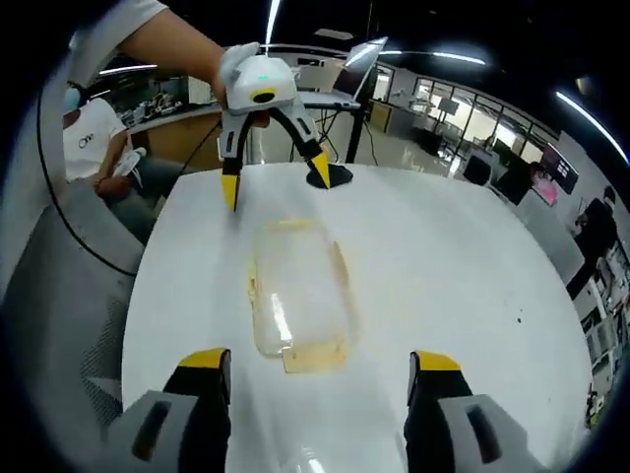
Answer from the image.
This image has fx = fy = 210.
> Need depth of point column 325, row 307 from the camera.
roughly 22.0 cm
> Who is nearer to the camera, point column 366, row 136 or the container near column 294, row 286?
the container near column 294, row 286
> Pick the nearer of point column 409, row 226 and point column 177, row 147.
point column 409, row 226
